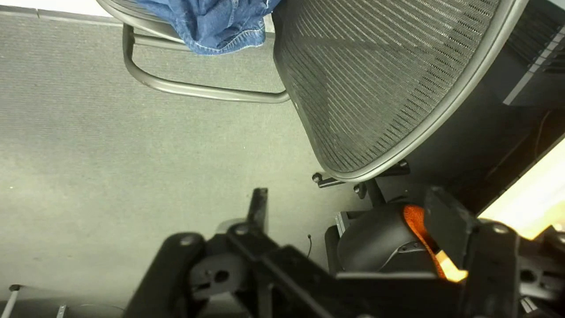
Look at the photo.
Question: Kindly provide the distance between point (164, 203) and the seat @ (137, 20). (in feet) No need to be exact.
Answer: Roughly 5 feet.

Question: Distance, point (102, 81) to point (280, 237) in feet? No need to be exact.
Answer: Roughly 6 feet.

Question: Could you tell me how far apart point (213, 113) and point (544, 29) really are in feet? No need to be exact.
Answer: Roughly 4 feet.

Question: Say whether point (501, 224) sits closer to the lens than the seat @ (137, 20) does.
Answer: Yes.

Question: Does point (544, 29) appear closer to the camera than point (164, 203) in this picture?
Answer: Yes.

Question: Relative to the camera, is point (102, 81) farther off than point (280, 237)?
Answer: No.

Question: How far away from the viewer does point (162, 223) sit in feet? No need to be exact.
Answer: Roughly 7 feet.

